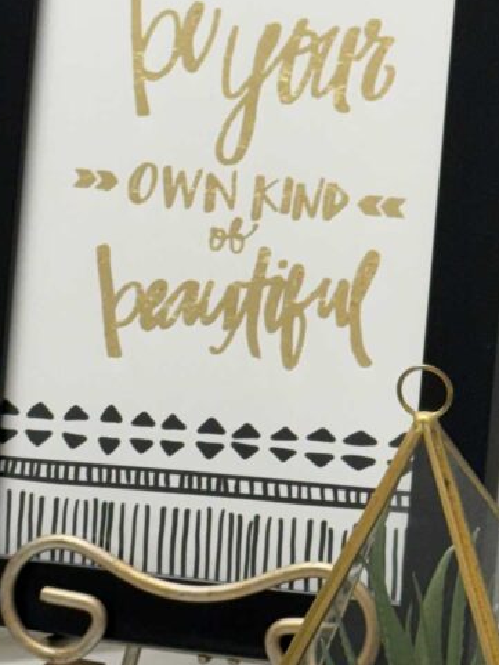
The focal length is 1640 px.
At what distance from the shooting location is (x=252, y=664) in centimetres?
66

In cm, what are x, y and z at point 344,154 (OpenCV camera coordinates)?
(3, -6, 59)

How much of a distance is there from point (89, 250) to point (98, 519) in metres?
0.10

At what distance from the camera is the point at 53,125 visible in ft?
2.00

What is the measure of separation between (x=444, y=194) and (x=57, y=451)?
170mm

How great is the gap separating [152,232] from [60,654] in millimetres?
158

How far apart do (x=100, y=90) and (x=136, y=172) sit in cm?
3

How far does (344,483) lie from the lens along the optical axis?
0.59 m

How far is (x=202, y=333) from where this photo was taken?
597 millimetres

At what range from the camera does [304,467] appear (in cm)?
59

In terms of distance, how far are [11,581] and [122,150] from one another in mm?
164

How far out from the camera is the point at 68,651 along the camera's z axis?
1.96 ft

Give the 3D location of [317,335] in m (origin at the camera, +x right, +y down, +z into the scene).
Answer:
(0.02, 0.00, 0.59)

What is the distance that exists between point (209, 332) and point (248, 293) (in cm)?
2

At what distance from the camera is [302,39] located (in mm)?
591

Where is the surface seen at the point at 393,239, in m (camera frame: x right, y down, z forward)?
(0.05, -0.03, 0.58)

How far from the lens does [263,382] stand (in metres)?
0.59

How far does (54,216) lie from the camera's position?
2.00 feet
